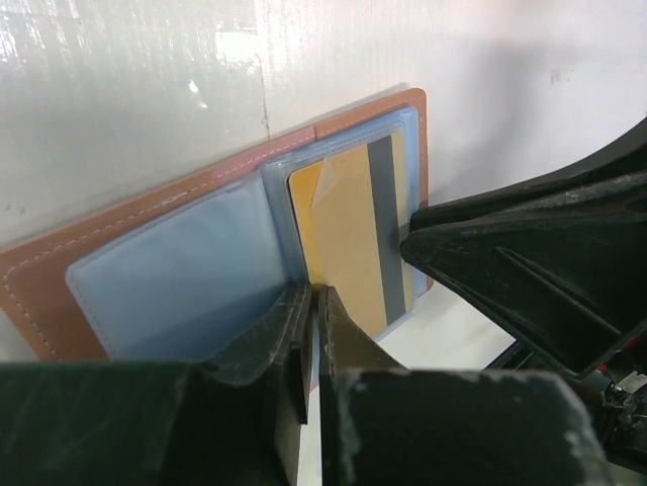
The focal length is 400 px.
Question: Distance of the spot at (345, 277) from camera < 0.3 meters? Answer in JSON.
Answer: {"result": true}

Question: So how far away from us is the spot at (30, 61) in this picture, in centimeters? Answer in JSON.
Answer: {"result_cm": 8.7}

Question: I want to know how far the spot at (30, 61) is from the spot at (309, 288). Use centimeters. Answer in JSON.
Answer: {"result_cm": 9.5}

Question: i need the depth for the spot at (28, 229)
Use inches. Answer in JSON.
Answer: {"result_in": 3.7}

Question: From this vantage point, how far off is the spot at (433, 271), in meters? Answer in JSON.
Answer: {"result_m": 0.162}

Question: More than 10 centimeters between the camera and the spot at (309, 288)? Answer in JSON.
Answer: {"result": true}

